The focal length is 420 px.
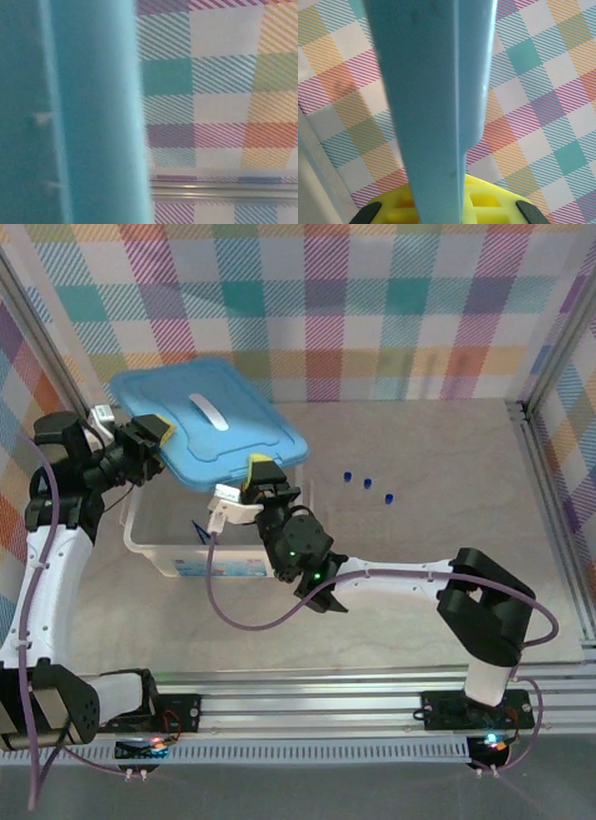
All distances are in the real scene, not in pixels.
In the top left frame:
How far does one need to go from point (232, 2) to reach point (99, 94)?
20.66 inches

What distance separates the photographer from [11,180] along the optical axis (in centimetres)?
4.6

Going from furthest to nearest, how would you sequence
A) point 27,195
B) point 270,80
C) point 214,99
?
point 214,99, point 270,80, point 27,195

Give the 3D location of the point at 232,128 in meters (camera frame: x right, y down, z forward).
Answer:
(0.147, 0.032, 0.790)

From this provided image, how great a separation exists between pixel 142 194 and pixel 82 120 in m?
0.012

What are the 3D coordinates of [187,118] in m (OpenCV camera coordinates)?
(0.066, 0.012, 0.765)

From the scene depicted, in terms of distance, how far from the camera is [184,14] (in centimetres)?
56.6

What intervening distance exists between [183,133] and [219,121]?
72 millimetres

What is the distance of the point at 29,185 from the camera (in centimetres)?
4.6

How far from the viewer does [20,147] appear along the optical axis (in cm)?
4.6

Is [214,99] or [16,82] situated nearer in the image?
[16,82]

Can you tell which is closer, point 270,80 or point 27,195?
point 27,195

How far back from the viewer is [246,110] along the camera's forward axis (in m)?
0.738

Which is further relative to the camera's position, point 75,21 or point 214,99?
point 214,99

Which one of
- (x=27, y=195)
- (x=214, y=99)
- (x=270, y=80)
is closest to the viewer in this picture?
(x=27, y=195)

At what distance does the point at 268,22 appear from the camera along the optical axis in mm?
575

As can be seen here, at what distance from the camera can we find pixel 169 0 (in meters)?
0.548

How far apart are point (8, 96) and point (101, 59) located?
12mm

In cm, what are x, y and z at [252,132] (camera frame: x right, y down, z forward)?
(18.1, 3.8, 79.3)

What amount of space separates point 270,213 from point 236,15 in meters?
0.536

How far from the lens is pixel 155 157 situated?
2.961 ft

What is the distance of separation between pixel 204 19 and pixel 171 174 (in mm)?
473

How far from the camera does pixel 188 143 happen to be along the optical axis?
0.845m
